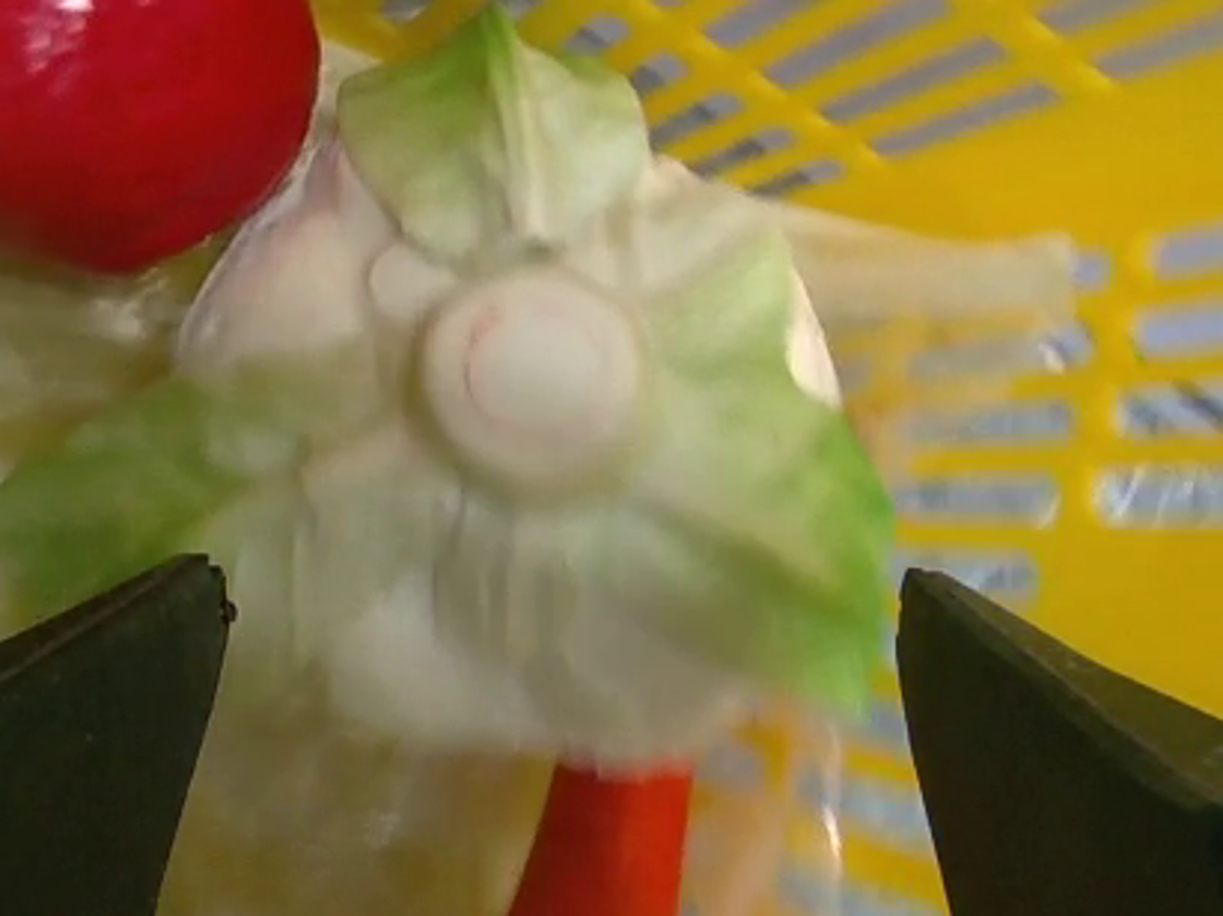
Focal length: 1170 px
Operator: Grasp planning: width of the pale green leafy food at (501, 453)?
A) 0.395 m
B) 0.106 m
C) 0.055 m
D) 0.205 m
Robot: B)
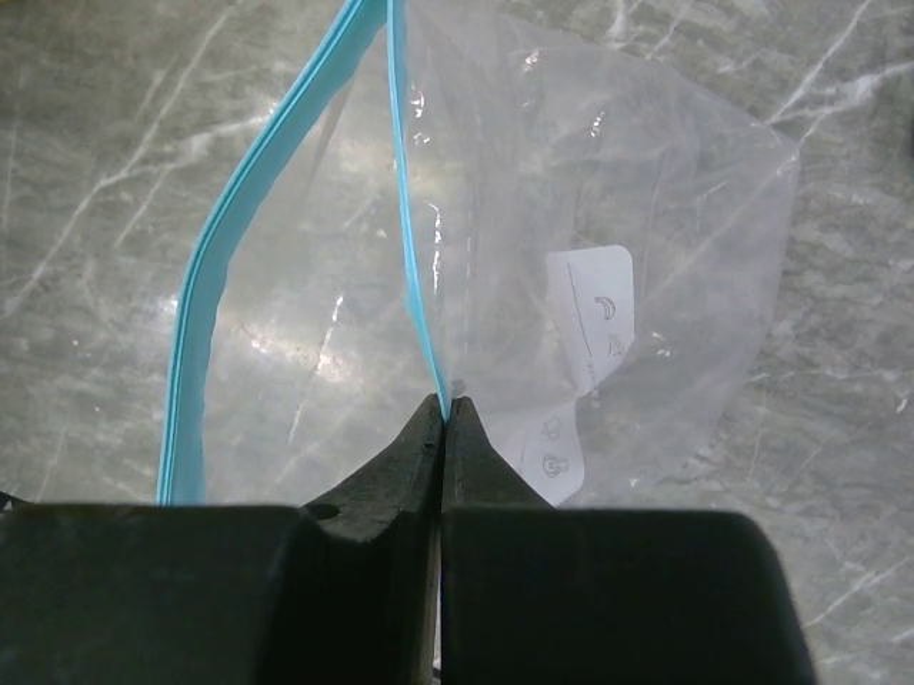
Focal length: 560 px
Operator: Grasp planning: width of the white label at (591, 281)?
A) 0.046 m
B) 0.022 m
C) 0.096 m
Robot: A)
